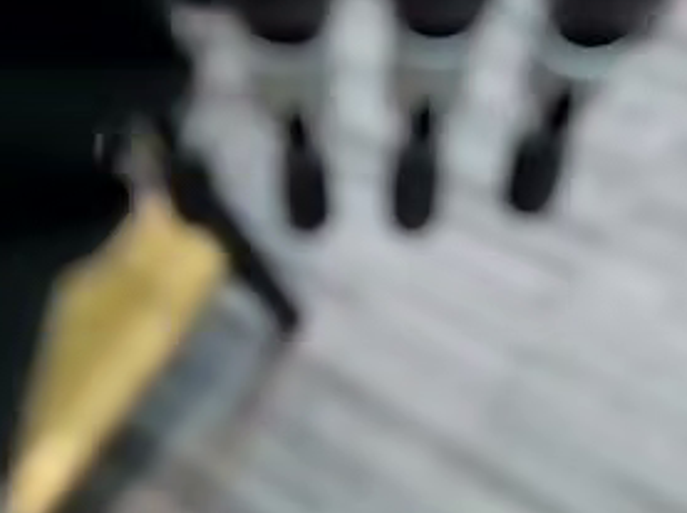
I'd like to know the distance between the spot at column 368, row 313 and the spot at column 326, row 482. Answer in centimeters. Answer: 17.3 cm
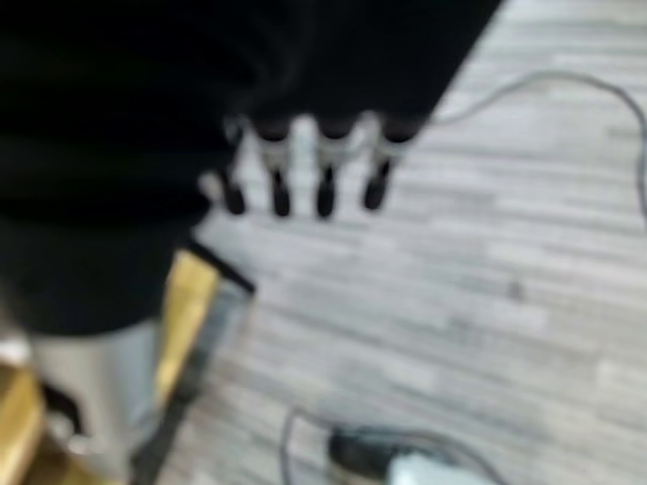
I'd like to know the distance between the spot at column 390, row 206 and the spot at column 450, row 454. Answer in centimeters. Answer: 50.5 cm
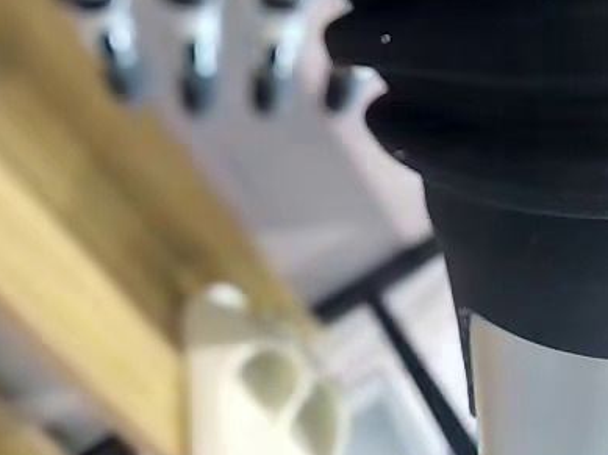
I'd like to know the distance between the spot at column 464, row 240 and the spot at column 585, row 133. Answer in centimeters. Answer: 3.0 cm
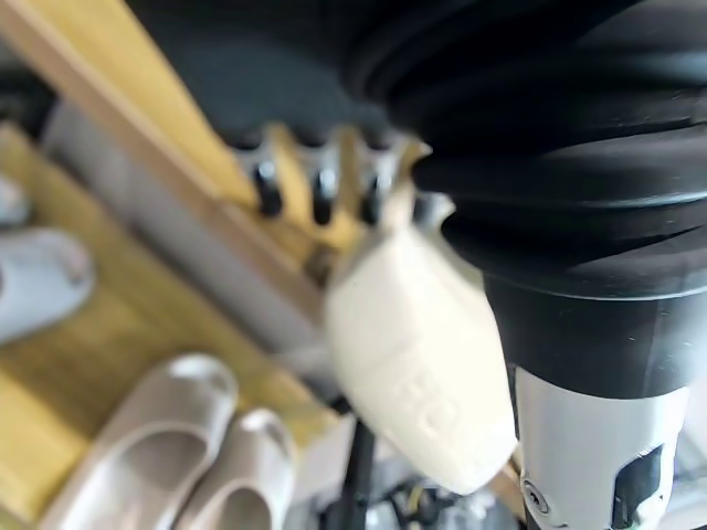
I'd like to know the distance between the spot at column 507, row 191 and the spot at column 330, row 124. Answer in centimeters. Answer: 5.4 cm
